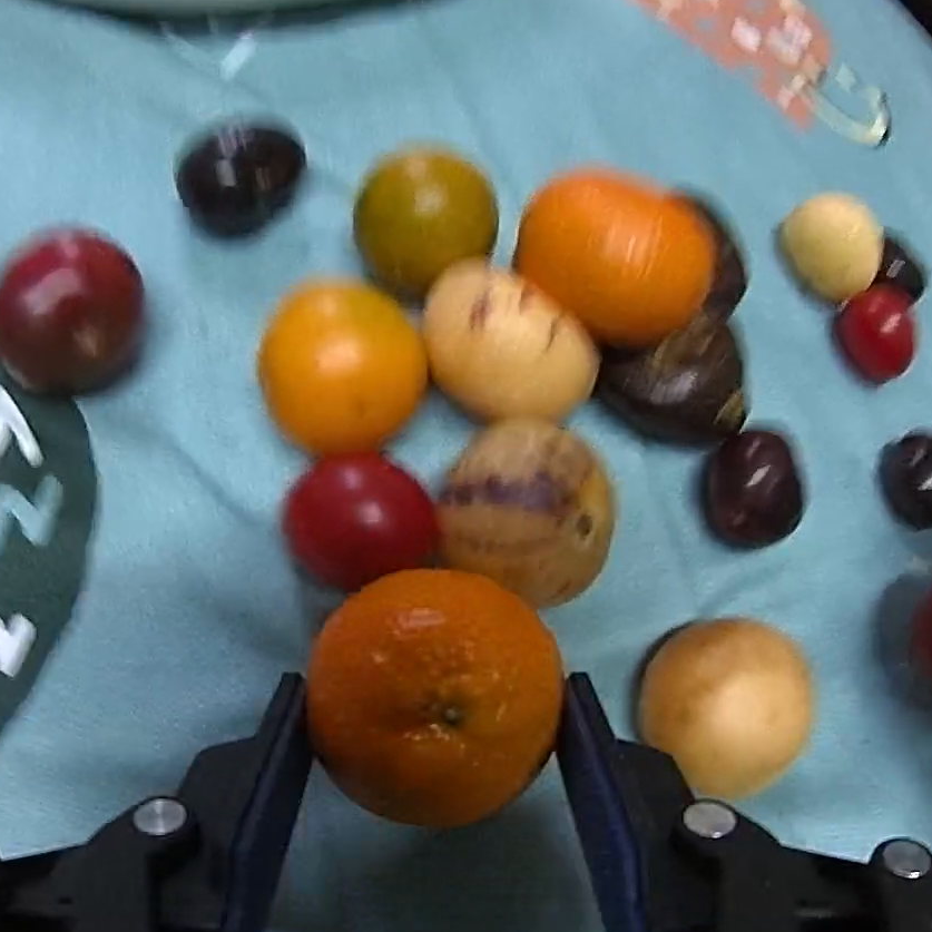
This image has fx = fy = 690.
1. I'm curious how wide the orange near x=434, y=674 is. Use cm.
4.2 cm
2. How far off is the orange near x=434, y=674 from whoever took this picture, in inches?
4.1 in
